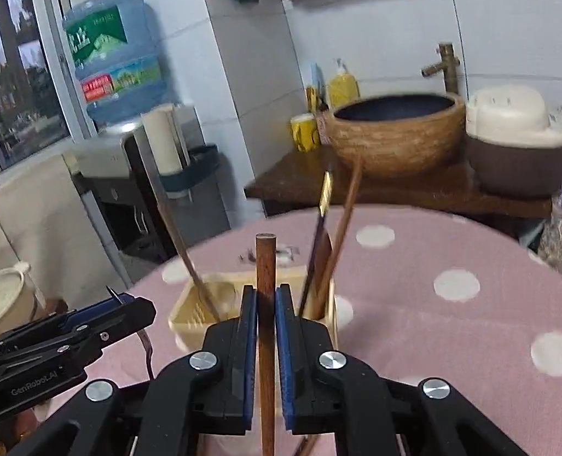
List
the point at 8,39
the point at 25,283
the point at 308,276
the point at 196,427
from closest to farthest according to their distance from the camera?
the point at 196,427
the point at 308,276
the point at 25,283
the point at 8,39

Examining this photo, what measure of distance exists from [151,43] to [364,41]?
0.673m

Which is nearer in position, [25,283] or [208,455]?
[208,455]

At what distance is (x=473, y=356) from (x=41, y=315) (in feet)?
2.498

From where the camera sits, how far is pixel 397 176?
75.4cm

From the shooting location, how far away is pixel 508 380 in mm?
283

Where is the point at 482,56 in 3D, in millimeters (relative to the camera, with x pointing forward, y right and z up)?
(790, 623, 507)

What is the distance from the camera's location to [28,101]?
0.842m

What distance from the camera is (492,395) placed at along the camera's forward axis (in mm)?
276

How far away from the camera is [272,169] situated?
3.342 feet

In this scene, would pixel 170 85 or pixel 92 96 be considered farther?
pixel 170 85

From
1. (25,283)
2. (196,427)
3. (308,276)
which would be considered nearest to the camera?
(196,427)

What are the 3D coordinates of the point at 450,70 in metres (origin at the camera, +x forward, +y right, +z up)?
(0.805, 0.494, 0.443)

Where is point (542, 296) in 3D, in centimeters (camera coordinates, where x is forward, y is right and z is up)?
(35.7, 36.3, -10.0)

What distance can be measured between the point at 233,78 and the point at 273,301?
87.4 cm

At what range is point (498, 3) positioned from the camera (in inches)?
26.18

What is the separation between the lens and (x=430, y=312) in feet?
1.338

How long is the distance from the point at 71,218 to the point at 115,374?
0.747m

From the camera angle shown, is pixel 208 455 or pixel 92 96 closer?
pixel 208 455

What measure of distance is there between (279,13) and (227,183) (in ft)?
2.058

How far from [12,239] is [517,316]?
1212 millimetres

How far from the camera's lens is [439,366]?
334 mm

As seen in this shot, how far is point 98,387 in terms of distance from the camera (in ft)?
0.207
